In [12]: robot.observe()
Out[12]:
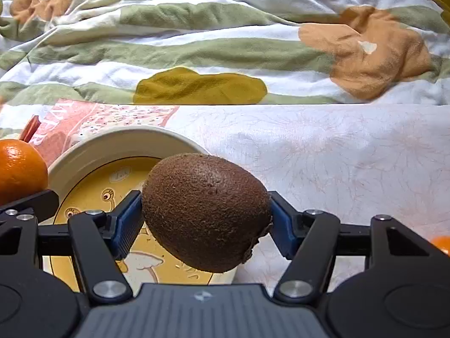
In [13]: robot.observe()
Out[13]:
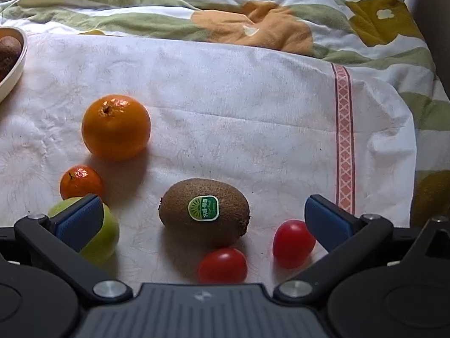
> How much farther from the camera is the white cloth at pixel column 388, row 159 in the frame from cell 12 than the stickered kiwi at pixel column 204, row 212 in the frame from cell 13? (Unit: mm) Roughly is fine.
49 mm.
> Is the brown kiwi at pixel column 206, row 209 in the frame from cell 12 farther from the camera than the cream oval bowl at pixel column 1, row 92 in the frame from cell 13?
No.
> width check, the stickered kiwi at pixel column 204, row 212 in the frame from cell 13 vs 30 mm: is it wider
Yes.
